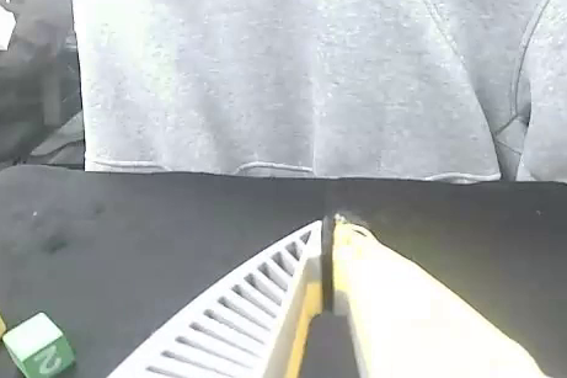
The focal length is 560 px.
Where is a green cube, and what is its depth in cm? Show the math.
Position in the image: (38, 349)
Edges: (22, 322), (56, 375)
Apparent size = sqrt((56 - 22)^2 + (375 - 322)^2) = 63 px
Physical size ≈ 4.0 cm
Depth = focal length * physical size / apparent size = 560 * 4.0 / 63 = 35.6 cm
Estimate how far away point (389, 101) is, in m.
0.570
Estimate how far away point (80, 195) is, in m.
0.548
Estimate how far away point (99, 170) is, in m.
0.624
